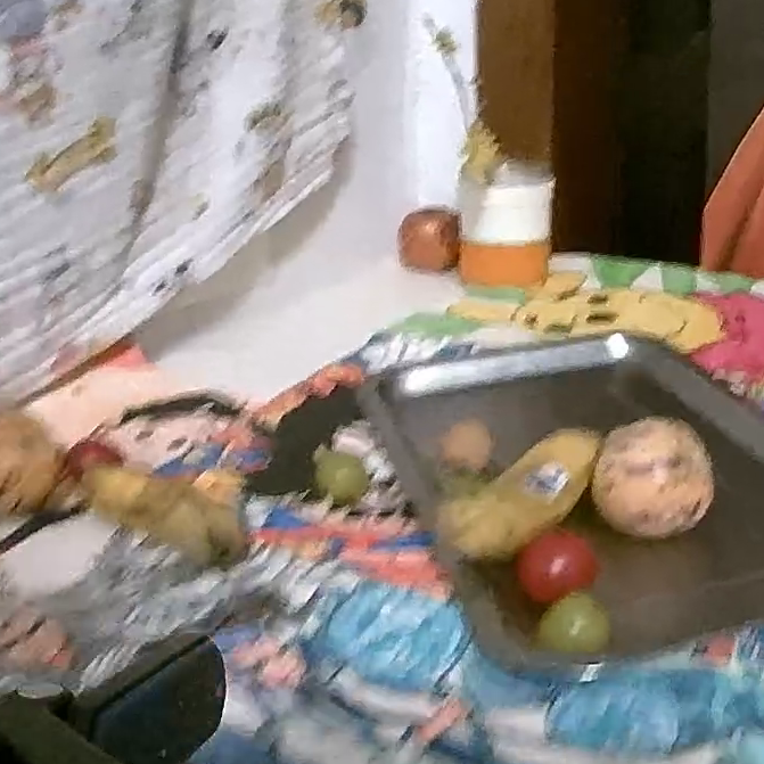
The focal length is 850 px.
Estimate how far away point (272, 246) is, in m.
0.677
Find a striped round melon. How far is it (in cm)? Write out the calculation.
Pixel: (651, 491)
Edge pixels: (592, 478), (714, 478)
Size in pixels = 714 − 592 = 122 px
Real size ≈ 5.4 cm
Distance from the camera = focal length × real size / size in pixels = 850 × 5.4 / 122 = 37.6 cm
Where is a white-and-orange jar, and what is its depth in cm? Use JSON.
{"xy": [508, 232], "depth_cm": 70.7}
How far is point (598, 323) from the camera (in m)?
0.656
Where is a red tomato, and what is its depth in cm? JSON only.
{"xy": [553, 566], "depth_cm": 32.5}
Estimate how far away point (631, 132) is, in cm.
94.0
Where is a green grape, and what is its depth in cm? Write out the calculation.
Pixel: (571, 623)
Edge pixels: (539, 624), (609, 624)
Size in pixels = 609 − 539 = 70 px
Real size ≈ 2.5 cm
Distance from the camera = focal length × real size / size in pixels = 850 × 2.5 / 70 = 30.4 cm
